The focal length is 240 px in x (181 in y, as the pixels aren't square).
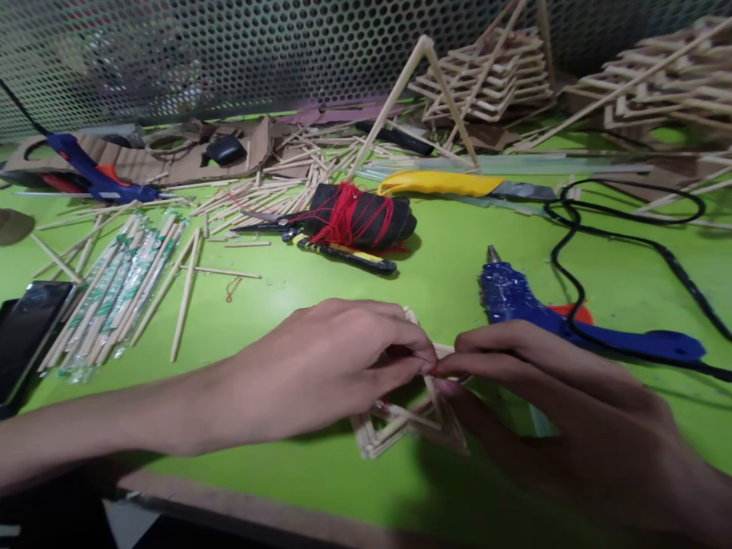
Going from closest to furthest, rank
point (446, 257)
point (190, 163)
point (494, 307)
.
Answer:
point (494, 307) < point (446, 257) < point (190, 163)

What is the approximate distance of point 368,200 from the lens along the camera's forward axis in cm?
20.8

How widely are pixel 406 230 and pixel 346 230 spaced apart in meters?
0.055

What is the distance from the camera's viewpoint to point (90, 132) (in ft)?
0.907

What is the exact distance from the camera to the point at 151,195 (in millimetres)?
263

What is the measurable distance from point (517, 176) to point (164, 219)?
1.376 feet

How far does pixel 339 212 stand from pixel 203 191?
0.801 feet

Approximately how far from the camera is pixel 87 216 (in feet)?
0.857

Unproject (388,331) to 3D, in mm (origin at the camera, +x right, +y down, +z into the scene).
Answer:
(9, 34, 115)

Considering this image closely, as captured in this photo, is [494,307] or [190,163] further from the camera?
[190,163]

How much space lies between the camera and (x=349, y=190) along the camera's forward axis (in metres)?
0.199

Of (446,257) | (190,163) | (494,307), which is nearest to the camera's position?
(494,307)

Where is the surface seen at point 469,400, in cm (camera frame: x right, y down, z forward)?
(5.4, 9.1, 15.1)

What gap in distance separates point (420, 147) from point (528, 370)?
0.318 metres

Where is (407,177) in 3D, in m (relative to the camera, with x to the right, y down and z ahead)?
(0.042, -0.139, 0.275)

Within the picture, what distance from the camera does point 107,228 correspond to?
0.851ft

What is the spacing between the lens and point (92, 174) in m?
0.232

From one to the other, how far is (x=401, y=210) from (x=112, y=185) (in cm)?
37.8

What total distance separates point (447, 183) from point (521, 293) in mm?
159

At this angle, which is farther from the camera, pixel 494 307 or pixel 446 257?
pixel 446 257

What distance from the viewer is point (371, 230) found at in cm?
21.4

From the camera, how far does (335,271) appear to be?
25.3 cm
